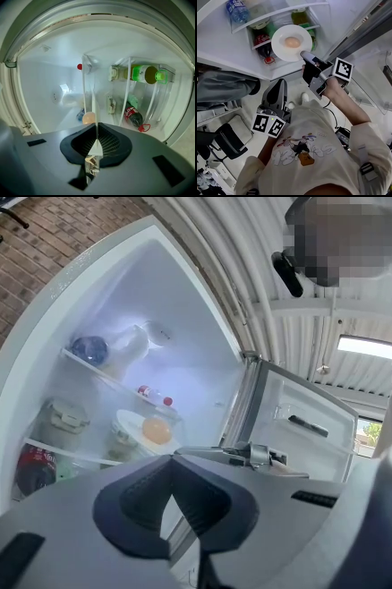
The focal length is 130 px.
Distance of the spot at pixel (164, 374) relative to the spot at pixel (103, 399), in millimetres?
305 mm
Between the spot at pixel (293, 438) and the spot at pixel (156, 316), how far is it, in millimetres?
499 mm
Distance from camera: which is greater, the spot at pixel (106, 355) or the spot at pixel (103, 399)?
the spot at pixel (103, 399)
